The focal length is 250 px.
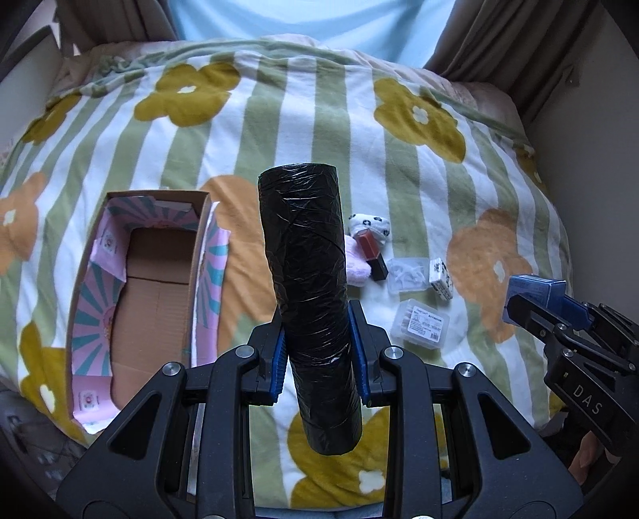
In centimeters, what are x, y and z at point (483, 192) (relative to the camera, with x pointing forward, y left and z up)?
(46.3, -36.8, 11.2)

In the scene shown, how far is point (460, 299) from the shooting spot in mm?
404

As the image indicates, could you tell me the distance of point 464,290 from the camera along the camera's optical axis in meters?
0.412

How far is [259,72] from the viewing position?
496mm

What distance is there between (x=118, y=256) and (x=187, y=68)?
1.775ft

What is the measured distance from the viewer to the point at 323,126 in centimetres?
45.5

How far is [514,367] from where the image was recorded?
1.139 feet

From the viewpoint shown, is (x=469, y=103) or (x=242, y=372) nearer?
(x=242, y=372)

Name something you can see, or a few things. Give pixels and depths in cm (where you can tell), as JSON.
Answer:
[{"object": "black plastic-wrapped roll", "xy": [308, 280], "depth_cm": 8.8}, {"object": "blue box", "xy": [535, 288]}, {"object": "red-and-black lipstick case", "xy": [372, 252], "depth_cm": 37.4}, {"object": "pink sock", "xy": [358, 266], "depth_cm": 36.3}, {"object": "spotted white sock", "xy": [370, 226], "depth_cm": 39.1}, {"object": "open cardboard box", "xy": [156, 280], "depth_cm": 31.8}]

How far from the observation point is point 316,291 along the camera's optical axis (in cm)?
8.9

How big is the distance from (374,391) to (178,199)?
12.61 inches

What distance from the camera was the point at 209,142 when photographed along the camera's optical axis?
0.416 metres

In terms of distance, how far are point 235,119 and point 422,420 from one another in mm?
523

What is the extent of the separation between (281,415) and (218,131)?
0.500 metres

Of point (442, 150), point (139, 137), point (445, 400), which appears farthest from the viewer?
point (442, 150)

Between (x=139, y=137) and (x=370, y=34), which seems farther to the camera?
(x=370, y=34)

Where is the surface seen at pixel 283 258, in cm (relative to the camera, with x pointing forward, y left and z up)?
(8.8, 1.3, -0.6)

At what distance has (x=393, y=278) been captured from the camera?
1.323 ft
